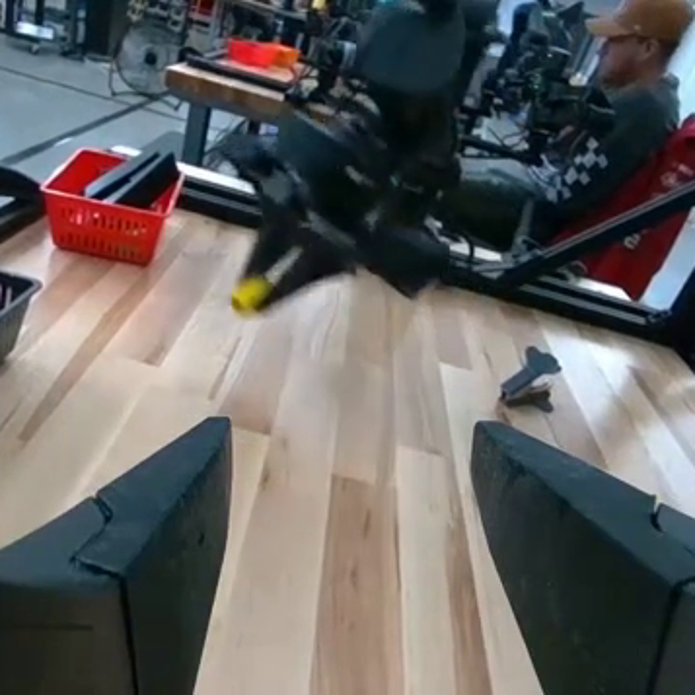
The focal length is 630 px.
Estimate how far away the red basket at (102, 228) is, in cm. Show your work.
True size ≈ 10.7 cm
Opposite edges: (44, 190), (163, 220)
Size in the image = √((163 − 44)² + (220 − 190)²) = 123 px
Distance from the camera = focal length × true size ÷ size in the image = 630 × 10.7 ÷ 123 = 54.8 cm
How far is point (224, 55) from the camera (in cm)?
202.7
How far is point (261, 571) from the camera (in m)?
0.328
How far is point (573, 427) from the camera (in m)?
0.538
